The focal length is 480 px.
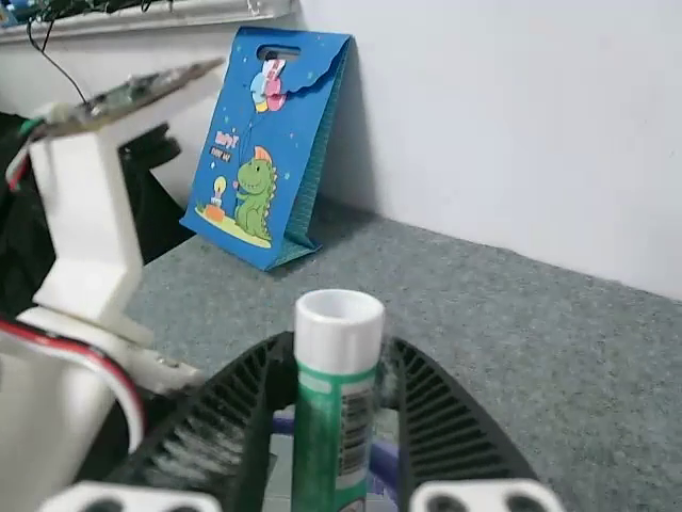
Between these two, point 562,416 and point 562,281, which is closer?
point 562,416

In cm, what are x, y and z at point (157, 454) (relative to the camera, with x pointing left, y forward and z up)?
(3.3, 8.2, -3.4)

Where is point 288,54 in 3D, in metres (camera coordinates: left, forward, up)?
(0.070, 0.537, 0.225)

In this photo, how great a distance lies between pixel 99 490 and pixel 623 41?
1.319 feet

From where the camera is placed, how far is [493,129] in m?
0.446

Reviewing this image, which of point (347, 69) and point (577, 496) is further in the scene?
point (347, 69)

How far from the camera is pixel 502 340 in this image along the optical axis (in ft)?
1.308

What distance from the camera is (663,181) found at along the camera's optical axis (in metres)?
0.370

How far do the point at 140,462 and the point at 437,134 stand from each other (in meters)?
0.459

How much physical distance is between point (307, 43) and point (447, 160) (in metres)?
0.198

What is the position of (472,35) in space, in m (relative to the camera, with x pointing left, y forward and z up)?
(-0.104, 0.415, 0.190)

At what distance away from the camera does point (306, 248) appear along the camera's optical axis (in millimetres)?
555

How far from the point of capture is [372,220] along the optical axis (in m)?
0.596

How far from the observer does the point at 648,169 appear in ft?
1.224

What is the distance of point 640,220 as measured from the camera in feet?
1.302

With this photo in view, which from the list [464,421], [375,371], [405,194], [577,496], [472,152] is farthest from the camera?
[405,194]

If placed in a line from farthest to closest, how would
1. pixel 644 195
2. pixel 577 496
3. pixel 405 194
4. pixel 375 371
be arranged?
pixel 405 194 > pixel 644 195 > pixel 577 496 > pixel 375 371

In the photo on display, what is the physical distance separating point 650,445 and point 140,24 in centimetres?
81.1

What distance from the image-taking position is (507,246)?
0.505 m

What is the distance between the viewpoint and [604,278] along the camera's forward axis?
0.435 meters

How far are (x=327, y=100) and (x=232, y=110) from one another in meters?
0.148

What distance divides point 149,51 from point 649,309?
2.564 ft

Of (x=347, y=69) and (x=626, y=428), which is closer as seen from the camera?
(x=626, y=428)
